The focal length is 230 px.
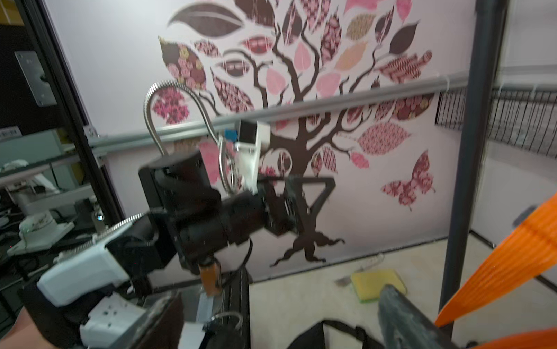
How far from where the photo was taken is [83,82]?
51.4 cm

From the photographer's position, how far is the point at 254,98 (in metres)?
0.572

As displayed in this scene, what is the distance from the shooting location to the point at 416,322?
0.244ft

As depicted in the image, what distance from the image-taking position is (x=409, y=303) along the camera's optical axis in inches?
3.27

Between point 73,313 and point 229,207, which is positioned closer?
point 229,207

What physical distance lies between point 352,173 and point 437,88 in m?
0.295

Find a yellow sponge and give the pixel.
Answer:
(376,284)

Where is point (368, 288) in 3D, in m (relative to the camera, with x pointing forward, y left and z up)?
(0.596, -0.228, -0.269)

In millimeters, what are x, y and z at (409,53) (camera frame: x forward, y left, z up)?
(586, -334, 287)

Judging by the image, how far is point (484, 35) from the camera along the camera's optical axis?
248 mm

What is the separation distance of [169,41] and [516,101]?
33.38 inches

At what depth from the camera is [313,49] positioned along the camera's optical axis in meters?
0.554

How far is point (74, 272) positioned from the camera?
324 millimetres

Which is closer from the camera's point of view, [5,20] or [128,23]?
[128,23]

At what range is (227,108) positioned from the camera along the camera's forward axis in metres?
0.572

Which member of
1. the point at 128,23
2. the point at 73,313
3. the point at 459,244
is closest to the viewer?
the point at 459,244

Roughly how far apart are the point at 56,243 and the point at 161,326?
1.269 metres

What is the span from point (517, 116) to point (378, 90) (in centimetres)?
35.6
